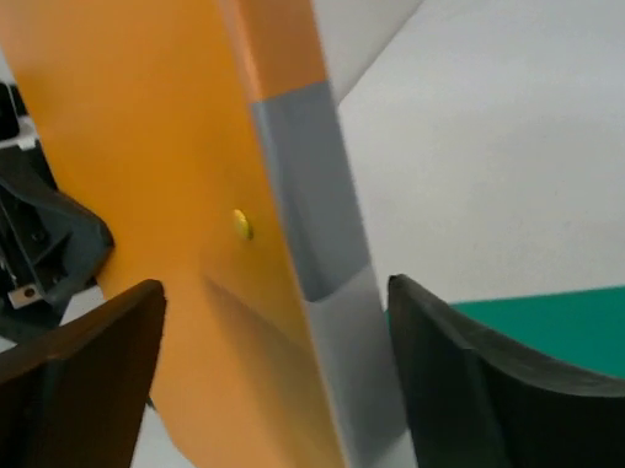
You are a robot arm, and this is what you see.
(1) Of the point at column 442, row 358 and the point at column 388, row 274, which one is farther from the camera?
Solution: point at column 388, row 274
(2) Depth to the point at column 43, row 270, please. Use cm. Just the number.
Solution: 28.0
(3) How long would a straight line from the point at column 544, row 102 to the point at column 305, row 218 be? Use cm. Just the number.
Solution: 55.1
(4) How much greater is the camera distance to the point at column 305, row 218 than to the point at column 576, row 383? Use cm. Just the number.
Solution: 4.2
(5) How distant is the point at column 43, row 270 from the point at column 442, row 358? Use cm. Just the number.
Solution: 25.9
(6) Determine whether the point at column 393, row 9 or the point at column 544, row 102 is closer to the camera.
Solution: point at column 544, row 102
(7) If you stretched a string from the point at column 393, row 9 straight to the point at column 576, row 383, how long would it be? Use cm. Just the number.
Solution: 87.1
